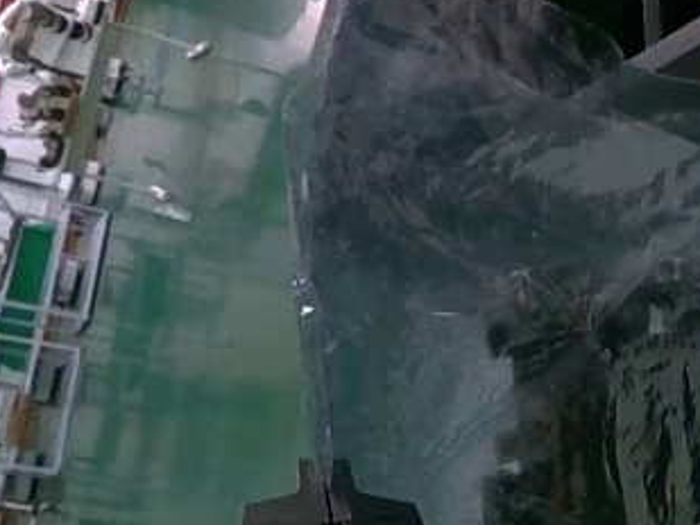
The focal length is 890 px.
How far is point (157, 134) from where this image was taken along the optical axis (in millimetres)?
6234

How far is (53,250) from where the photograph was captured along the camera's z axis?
654.4 centimetres

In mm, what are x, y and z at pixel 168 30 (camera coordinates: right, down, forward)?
(-1432, -1833, 6822)

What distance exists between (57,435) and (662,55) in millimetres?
6615

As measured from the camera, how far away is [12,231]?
21.400 ft

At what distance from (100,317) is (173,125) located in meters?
1.64

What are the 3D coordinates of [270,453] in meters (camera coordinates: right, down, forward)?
(-0.278, 0.655, 3.154)

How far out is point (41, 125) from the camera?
4.97 metres

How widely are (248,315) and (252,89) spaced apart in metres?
1.27

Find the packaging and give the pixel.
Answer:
[522,281]

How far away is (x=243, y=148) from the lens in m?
4.26

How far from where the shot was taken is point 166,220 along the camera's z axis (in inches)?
211.39

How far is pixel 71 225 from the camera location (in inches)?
272.85

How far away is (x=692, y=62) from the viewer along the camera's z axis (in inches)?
15.40
